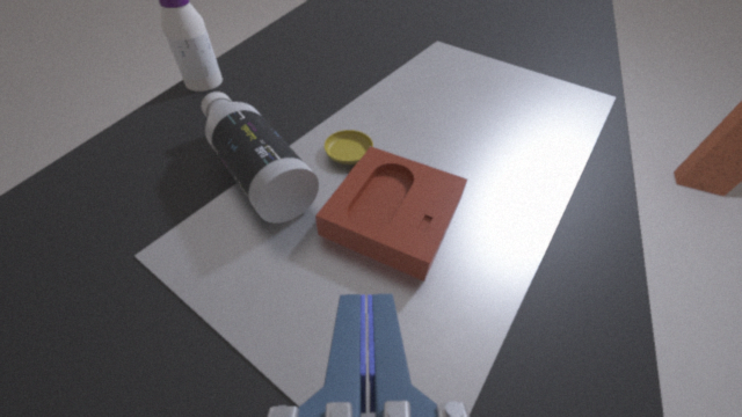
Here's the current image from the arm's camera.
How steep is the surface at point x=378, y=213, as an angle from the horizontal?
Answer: 0 degrees.
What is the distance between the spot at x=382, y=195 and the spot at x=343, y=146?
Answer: 91 millimetres.
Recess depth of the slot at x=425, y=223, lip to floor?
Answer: 3 millimetres.
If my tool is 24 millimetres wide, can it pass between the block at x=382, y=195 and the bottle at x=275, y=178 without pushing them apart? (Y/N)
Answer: N.
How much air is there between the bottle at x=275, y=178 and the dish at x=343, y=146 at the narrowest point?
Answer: 38 millimetres.
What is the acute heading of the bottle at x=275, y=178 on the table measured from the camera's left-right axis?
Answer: 53 degrees.
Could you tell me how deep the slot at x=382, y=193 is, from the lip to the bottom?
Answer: 9 millimetres.
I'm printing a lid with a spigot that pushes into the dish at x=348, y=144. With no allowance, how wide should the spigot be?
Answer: 48 millimetres.
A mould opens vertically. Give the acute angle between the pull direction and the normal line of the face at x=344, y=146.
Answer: 0 degrees.
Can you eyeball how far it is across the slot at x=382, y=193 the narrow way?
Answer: 37 millimetres.
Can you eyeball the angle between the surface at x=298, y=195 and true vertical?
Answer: 0 degrees.
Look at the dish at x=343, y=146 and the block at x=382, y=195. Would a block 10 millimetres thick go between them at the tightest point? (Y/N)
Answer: N.
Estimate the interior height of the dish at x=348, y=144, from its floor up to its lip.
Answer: 7 millimetres.
